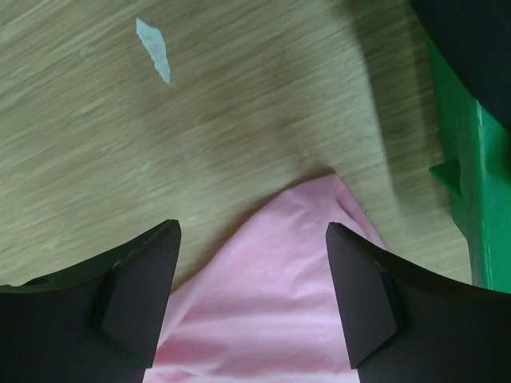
depth relative to the camera, the small white scrap vs the pink fabric at <254, 318>: farther or closer?
A: closer B: farther
Answer: A: closer
The small white scrap doesn't move. Which way, right or left, does the pink fabric at <254, 318> need to travel in the image to reach it?
A: right B: left
Answer: B: left
is the small white scrap down or up from the pink fabric at <254, 318> in the frame
A: up B: down
Answer: A: up
